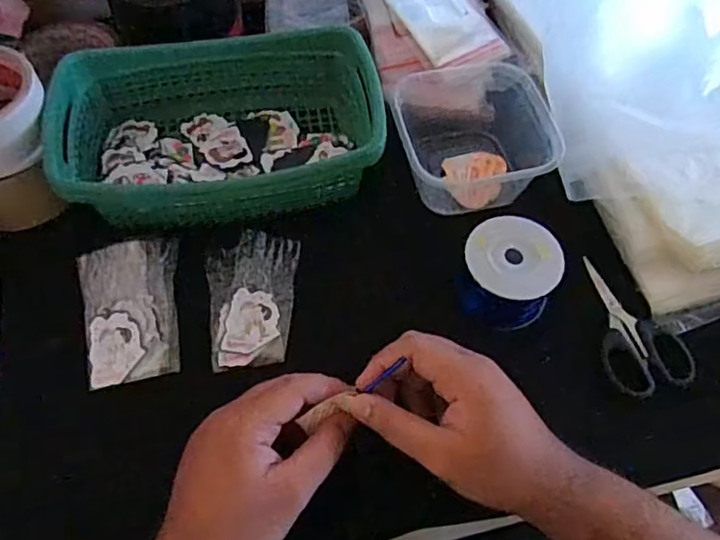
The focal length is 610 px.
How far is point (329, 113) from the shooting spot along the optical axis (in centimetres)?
54.5

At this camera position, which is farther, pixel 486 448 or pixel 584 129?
pixel 584 129

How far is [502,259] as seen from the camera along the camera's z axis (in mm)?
424

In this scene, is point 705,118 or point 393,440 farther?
point 705,118

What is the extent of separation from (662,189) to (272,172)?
30.1cm

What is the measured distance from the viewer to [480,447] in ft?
1.128

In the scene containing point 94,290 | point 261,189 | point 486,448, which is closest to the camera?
point 486,448

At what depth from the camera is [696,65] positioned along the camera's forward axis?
466mm

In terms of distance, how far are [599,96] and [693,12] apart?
0.307 feet

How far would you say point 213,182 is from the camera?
1.597 ft

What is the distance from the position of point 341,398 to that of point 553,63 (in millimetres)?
331

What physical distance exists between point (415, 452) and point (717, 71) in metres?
0.362

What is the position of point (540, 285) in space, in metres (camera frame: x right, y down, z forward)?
(0.121, 0.010, 0.411)

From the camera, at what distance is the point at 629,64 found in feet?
1.583

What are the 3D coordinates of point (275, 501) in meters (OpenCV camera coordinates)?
(-0.046, 0.126, 0.336)

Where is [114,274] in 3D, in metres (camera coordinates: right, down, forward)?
(-0.178, 0.004, 0.444)

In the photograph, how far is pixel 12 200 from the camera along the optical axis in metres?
0.494

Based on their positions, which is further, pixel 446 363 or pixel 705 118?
pixel 705 118

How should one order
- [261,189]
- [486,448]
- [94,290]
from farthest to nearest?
[261,189] → [94,290] → [486,448]

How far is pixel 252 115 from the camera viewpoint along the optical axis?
1.772 ft

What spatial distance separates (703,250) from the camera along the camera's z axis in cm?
44.3

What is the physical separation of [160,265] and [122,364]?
7.6cm

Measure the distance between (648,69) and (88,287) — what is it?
1.489 feet
